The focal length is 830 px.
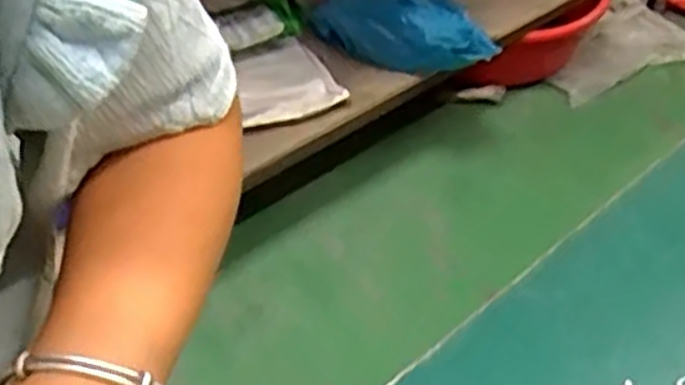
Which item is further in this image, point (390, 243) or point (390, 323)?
point (390, 243)

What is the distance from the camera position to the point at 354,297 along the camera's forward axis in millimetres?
1234

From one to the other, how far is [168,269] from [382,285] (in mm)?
942

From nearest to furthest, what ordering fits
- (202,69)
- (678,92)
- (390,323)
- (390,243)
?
1. (202,69)
2. (390,323)
3. (390,243)
4. (678,92)

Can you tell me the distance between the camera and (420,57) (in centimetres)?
126.5

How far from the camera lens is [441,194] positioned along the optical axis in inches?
56.81

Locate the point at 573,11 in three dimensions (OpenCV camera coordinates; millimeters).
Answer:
(406, -317, 1454)

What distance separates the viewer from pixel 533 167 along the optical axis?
1499mm

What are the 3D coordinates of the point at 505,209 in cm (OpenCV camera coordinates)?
(28.5, 3.1, 144.7)

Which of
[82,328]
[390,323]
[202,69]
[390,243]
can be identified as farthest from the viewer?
[390,243]

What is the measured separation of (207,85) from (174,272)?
8.3 cm

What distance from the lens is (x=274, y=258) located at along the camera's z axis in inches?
52.51

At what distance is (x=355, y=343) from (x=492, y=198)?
45.2 cm

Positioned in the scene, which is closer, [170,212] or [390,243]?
[170,212]

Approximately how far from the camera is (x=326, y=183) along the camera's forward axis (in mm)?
1478

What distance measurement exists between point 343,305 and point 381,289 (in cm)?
7.0

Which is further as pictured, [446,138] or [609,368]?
[446,138]

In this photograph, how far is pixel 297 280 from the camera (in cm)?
128.0

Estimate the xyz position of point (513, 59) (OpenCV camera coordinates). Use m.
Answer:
(0.327, -0.254, 1.578)

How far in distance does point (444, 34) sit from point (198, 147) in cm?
94.1

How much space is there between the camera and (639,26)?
1.723 metres

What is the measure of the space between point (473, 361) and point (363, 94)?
95.5 centimetres

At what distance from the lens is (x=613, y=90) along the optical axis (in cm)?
157.2
